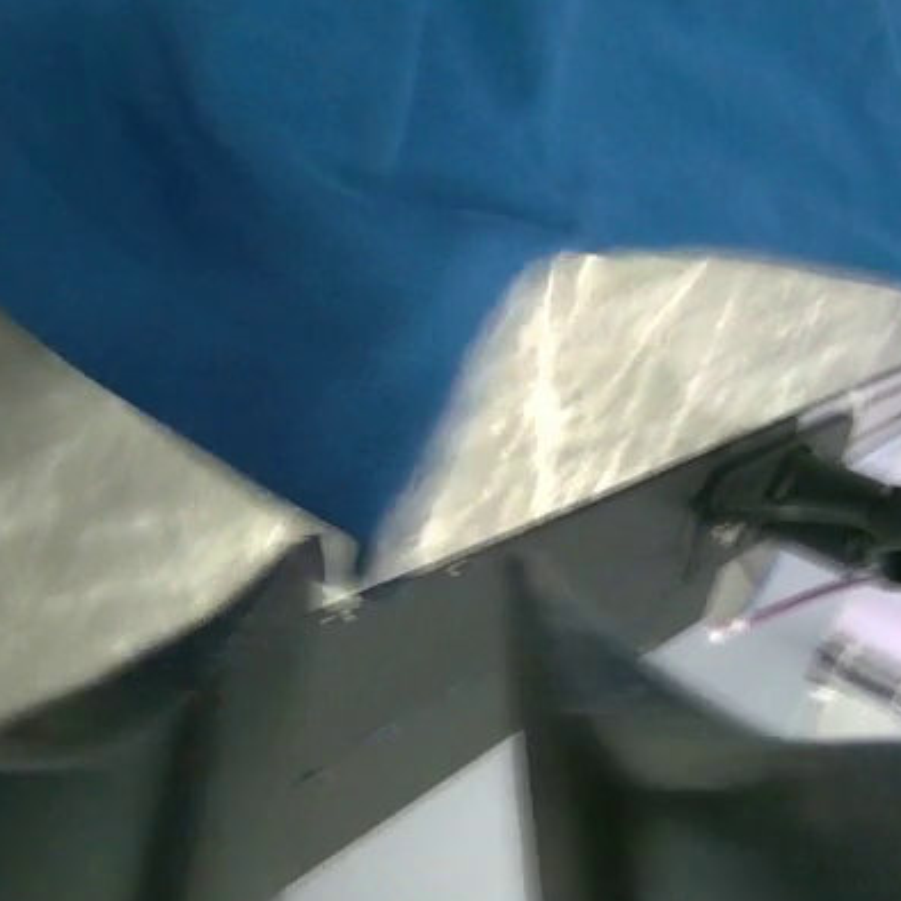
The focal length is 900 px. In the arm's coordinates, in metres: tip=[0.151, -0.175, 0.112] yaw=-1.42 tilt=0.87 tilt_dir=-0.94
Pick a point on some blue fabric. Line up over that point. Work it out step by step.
Blue fabric: at (250, 149)
Spot straight below the gripper: (135, 394)
Offset right in the image ~ 0.038 m
Offset up in the image ~ 0.049 m
Image right, in the arm's axes = (cos(yaw), sin(yaw)) = (cos(-1.42), sin(-1.42)) = (0.150, -0.989)
Image up, in the arm's axes = (-sin(yaw), cos(yaw)) = (0.989, 0.150)
Move = offset right * image right + offset up * image up = 0.038 * (0.150, -0.989) + 0.049 * (0.989, 0.150) = (0.054, -0.030) m
New position = tip + move = (0.151, -0.175) + (0.054, -0.030) = (0.205, -0.205) m
Distance to move = sqrt(0.054**2 + (-0.030)**2) = 0.062 m
Lined up already (within 0.02 m)? 0.062 >= 0.02, so no
